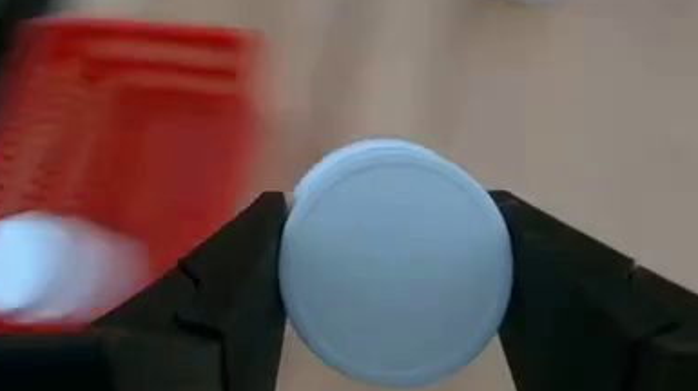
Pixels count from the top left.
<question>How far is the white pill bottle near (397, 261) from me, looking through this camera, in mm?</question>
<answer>About 84 millimetres.</answer>
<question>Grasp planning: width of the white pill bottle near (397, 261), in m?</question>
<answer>About 0.035 metres.</answer>
